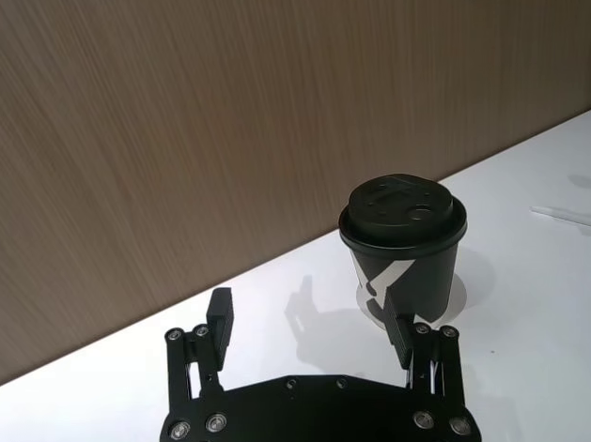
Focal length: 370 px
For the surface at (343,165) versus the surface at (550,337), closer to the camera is the surface at (550,337).
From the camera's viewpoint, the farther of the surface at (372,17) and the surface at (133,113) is the surface at (372,17).
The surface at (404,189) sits 26.8 centimetres from the camera.
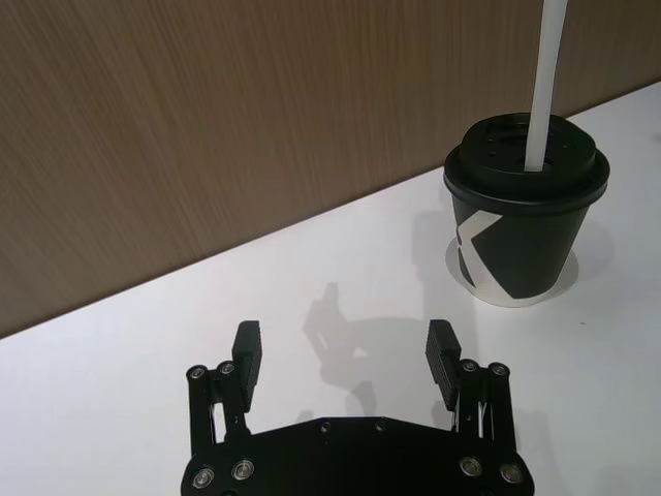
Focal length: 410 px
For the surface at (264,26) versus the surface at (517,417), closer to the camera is the surface at (517,417).
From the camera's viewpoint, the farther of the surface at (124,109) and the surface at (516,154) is the surface at (124,109).
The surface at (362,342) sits 27.1 centimetres from the camera.
